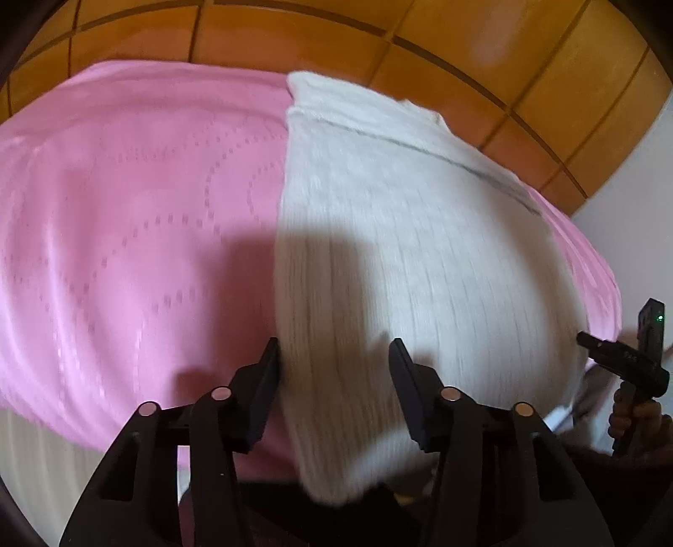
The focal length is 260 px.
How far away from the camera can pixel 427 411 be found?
72 millimetres

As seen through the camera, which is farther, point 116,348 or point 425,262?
point 425,262

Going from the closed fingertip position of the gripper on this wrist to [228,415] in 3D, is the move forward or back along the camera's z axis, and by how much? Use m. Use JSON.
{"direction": "back", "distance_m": 0.063}

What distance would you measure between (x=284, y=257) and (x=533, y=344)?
22.8 centimetres

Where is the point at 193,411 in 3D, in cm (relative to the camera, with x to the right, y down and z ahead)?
(-4.4, 4.1, 6.4)

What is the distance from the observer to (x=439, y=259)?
18.3 centimetres

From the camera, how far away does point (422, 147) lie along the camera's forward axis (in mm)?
277

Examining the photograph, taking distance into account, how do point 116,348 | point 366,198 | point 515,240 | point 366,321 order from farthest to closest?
point 515,240
point 366,198
point 366,321
point 116,348

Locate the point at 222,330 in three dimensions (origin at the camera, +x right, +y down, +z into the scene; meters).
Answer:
(-0.053, 0.025, 0.114)

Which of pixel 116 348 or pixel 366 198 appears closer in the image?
pixel 116 348

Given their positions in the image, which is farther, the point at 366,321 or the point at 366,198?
the point at 366,198

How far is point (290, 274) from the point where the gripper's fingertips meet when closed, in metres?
0.044

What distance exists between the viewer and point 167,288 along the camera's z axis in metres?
0.112

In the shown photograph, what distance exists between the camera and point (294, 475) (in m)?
0.092

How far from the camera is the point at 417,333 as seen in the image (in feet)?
0.478

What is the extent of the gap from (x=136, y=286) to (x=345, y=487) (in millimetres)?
143

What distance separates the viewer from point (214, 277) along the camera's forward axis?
0.126 meters

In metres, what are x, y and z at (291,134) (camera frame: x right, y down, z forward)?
(-0.039, -0.133, 0.212)

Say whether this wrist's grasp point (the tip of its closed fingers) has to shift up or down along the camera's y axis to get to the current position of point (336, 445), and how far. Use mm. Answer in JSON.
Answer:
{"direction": "down", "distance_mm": 44}

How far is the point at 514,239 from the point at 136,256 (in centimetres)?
35.7

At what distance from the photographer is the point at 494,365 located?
0.156 metres

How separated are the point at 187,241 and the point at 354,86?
32.3cm

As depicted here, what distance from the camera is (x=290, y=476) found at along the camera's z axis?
0.091m

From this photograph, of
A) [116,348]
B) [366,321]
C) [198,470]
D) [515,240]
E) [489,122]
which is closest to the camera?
[198,470]

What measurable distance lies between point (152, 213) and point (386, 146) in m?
0.232

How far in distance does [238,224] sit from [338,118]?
188mm

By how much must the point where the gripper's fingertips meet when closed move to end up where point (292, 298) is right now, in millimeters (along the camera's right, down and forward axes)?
(-21, -25, 1)
